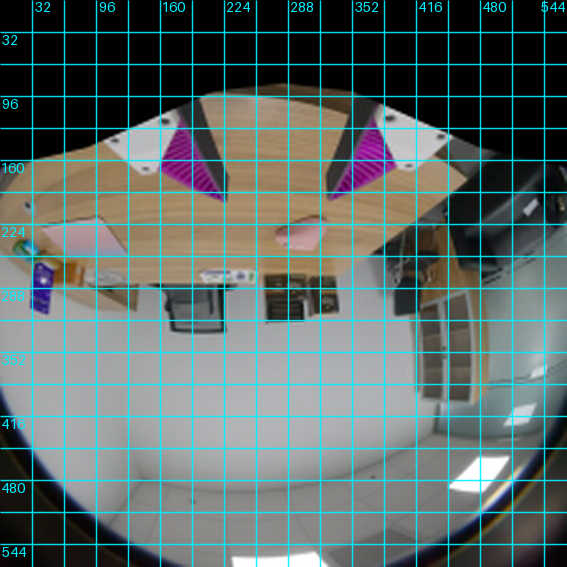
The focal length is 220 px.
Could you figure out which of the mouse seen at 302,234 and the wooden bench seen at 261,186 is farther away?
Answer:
The mouse is deeper.
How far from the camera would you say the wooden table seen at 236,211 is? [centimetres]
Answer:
Roughly 40.6 centimetres from the viewpoint.
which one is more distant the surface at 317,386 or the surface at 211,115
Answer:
Looks like the surface at 317,386.
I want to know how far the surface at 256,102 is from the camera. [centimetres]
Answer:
18.5 centimetres.
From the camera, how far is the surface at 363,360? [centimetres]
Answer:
Maybe 209.3 centimetres.
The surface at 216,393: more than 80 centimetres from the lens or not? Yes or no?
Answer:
yes
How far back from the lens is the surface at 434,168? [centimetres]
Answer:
About 27.5 centimetres from the camera.
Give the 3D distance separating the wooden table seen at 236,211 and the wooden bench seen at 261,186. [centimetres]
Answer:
I'd say 8.7 centimetres.
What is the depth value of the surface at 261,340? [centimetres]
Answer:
Estimated at 194.8 centimetres.
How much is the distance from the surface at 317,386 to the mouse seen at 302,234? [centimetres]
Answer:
Approximately 183.7 centimetres.
